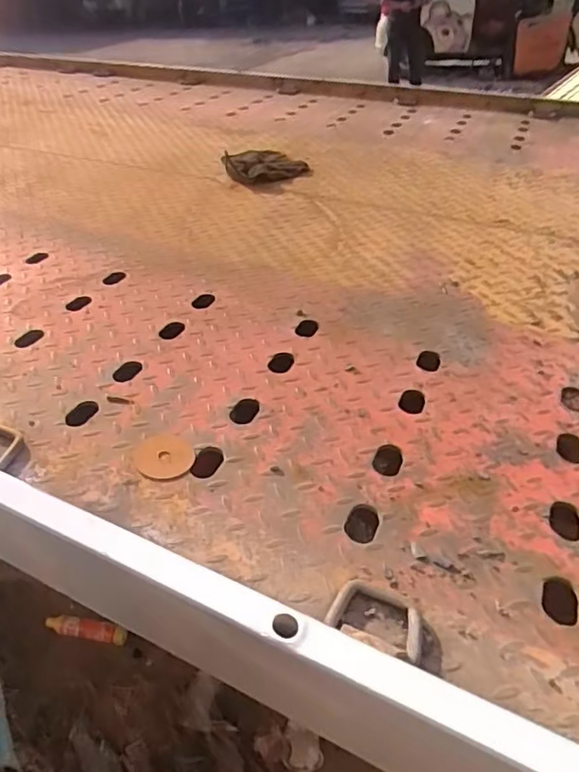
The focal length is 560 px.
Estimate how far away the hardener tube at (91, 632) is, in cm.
159.9
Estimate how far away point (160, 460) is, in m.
0.714
